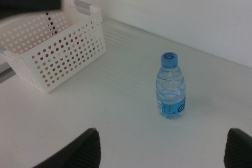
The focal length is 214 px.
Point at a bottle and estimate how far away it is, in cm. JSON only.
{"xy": [170, 88], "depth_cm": 43.8}
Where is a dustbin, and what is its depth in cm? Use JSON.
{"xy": [52, 50], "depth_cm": 53.3}
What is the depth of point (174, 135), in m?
0.476
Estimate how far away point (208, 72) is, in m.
0.609
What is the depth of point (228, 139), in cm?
11.5
